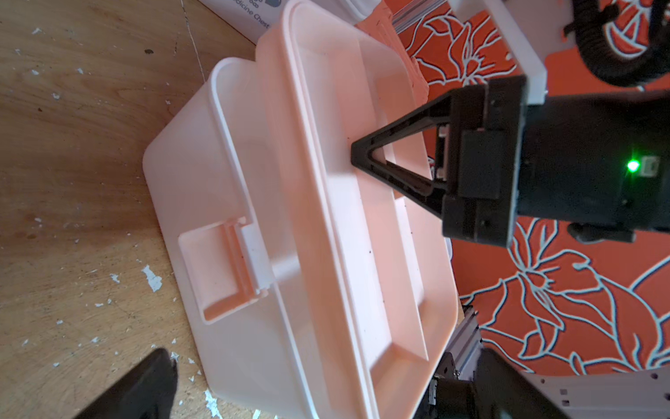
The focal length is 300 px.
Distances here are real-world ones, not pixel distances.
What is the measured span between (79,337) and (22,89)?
0.161 m

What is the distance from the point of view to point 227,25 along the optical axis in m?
0.345

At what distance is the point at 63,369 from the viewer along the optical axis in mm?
182

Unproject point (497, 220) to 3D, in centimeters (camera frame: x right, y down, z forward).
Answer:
(8.0, 0.5, 14.9)

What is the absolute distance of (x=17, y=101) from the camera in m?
0.189

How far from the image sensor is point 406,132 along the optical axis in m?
0.182

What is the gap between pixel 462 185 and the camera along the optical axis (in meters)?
0.151

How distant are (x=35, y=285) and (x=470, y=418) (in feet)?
1.845

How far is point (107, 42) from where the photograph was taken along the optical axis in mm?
238

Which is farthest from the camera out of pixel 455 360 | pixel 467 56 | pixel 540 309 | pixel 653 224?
pixel 467 56

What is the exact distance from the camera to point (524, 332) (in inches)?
27.43

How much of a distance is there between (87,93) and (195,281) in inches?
7.19

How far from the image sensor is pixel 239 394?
0.212 meters

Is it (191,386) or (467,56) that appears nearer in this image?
(191,386)

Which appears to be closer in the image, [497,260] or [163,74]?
[163,74]

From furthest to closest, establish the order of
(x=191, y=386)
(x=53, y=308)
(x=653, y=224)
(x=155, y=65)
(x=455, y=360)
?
(x=455, y=360) → (x=155, y=65) → (x=191, y=386) → (x=53, y=308) → (x=653, y=224)

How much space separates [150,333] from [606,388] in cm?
47.5

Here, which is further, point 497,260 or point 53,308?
point 497,260

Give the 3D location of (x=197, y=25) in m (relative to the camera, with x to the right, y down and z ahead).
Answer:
(-0.151, -0.189, 0.312)

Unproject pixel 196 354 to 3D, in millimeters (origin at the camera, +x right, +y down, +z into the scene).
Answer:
(-112, 110, 243)

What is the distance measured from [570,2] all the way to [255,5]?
29.3cm

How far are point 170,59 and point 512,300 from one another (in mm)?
783

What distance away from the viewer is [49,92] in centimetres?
20.2
